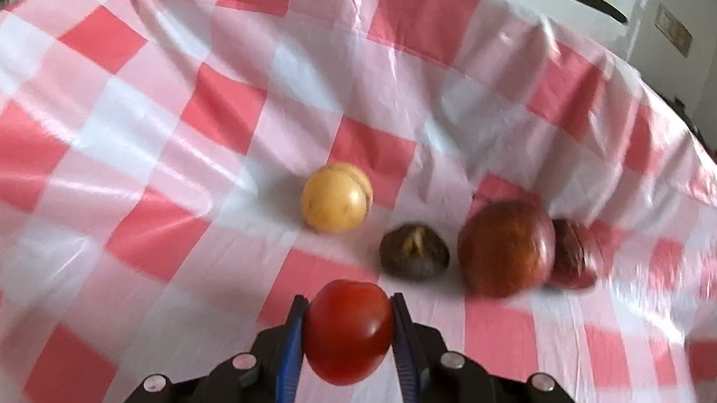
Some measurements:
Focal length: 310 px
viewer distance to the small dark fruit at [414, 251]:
173mm
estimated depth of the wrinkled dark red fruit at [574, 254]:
168mm
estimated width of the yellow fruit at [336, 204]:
44mm
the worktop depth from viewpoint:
131mm
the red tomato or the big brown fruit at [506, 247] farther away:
the big brown fruit
